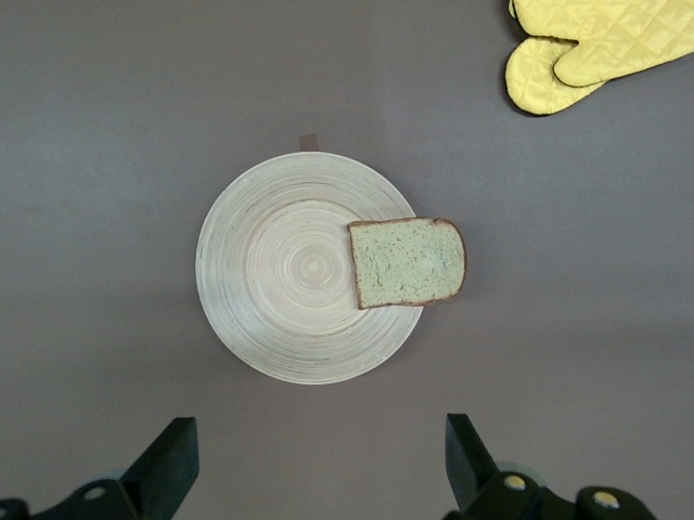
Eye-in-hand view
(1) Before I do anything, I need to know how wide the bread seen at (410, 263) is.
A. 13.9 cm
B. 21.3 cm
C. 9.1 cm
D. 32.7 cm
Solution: A.
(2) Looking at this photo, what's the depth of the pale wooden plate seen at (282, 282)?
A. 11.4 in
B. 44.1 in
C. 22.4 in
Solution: C.
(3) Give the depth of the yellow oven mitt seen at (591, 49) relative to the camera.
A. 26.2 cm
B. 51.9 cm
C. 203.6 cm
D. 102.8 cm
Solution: B.
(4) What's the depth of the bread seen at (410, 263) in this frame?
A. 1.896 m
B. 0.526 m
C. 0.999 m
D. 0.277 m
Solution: B.
